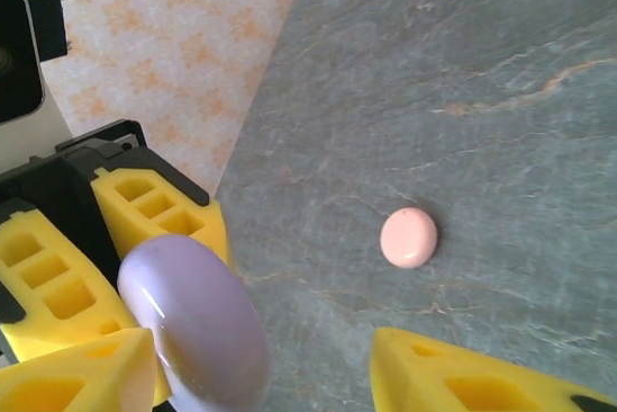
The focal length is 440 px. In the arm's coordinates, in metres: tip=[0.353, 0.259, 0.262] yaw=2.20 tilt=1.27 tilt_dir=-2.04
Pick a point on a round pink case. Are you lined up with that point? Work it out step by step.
Round pink case: at (409, 236)
Going straight down, the gripper lands at: (263, 347)
Gap right in the image ~ -0.115 m (measured in the arm's xy plane; from this camera angle, the point appears right of the landing spot)
Gap up in the image ~ 0.128 m
Image right, in the arm's axes = (cos(yaw), sin(yaw)) = (cos(2.20), sin(2.20)) = (-0.589, 0.808)
Image up, in the arm's axes = (-sin(yaw), cos(yaw)) = (-0.808, -0.589)
Move = gap right * image right + gap up * image up = -0.115 * (-0.589, 0.808) + 0.128 * (-0.808, -0.589) = (-0.036, -0.168) m
Target = tip + move = (0.353, 0.259) + (-0.036, -0.168) = (0.317, 0.091) m
Distance to move = sqrt((-0.036)**2 + (-0.168)**2) = 0.172 m
Lined up (within 0.02 m)? 0.172 >= 0.02, so no
